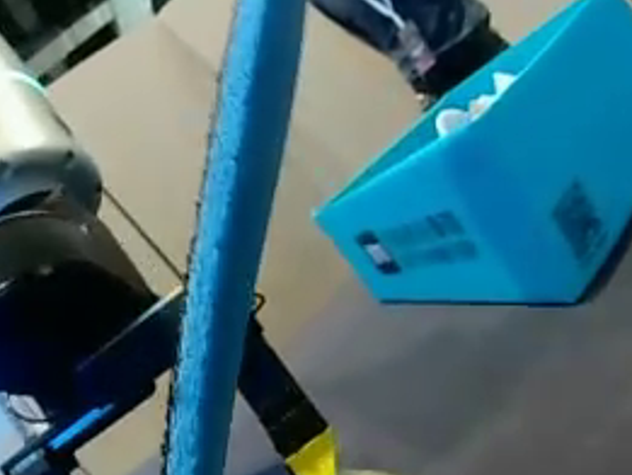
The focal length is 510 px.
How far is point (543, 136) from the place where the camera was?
0.328 m

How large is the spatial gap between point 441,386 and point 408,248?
0.159m

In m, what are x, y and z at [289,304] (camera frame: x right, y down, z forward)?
(-0.096, 0.242, 1.854)

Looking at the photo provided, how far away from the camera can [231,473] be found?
48.7cm

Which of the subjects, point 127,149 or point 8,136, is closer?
point 8,136

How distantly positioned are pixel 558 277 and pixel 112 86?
1858 mm

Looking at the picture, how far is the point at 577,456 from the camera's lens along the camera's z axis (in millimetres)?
211

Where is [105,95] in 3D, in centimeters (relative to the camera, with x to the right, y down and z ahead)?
(-77.4, -57.0, 179.7)

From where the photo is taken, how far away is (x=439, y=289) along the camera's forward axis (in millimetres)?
493

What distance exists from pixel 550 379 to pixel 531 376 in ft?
0.060

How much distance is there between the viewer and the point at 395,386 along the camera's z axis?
1.389 ft

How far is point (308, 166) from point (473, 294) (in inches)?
60.88

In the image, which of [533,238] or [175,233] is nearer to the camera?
[533,238]

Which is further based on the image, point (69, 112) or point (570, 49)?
point (69, 112)

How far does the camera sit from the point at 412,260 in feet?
1.641

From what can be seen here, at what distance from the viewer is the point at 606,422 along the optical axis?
0.216 m

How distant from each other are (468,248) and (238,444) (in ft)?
1.132

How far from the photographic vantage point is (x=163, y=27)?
1926 millimetres

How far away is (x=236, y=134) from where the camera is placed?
0.080m

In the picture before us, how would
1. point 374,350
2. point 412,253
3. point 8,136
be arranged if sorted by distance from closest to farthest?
point 8,136 → point 412,253 → point 374,350

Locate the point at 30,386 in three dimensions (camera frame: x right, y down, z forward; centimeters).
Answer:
(-11.2, 5.8, 17.2)

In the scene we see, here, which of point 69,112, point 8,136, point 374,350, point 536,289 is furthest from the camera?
point 69,112

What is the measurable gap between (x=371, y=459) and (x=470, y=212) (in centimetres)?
19.2
